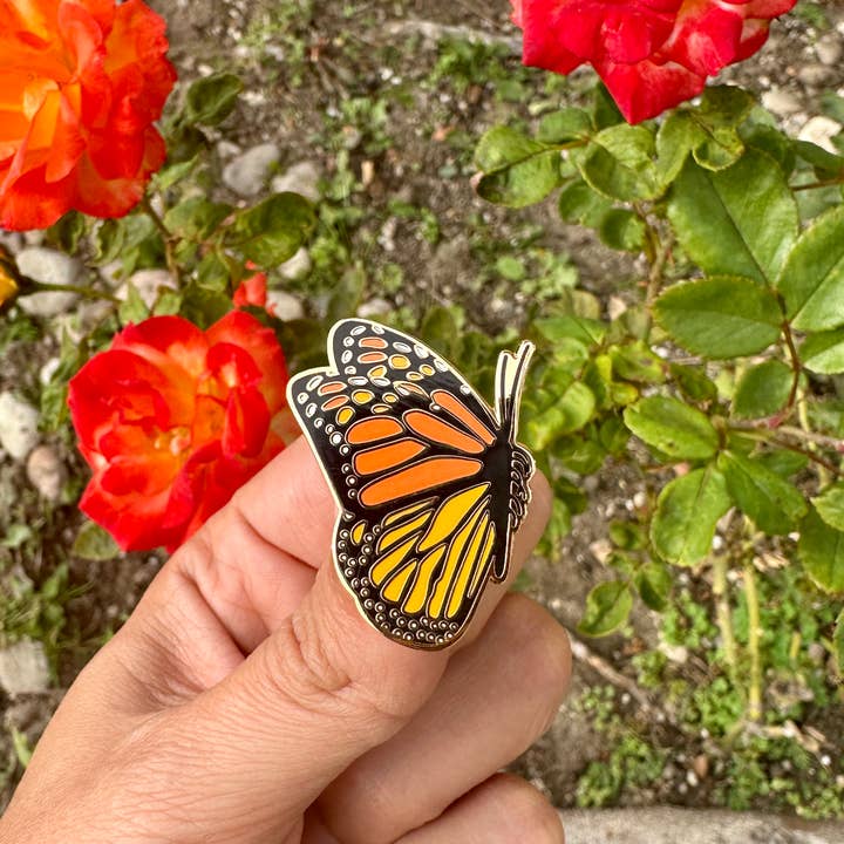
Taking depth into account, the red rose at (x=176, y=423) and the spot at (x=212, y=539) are 3 cm apart.
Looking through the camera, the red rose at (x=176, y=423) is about 29 cm away.
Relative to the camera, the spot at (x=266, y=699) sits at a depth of 24 cm.
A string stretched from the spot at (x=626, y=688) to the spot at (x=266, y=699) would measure 21 cm.
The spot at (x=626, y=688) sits 43 cm from the camera.
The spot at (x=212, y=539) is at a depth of 31 cm.
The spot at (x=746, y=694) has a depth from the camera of 42 cm.
